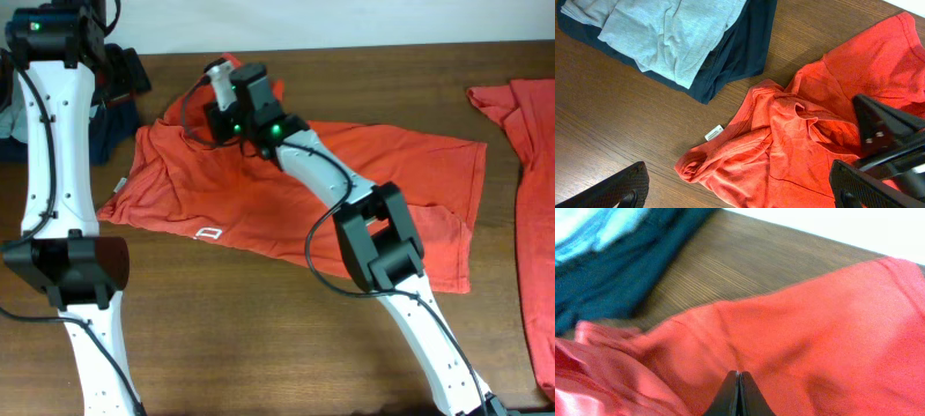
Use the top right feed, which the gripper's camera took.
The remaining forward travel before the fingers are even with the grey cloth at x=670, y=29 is 7in.
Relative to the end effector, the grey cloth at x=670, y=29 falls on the left.
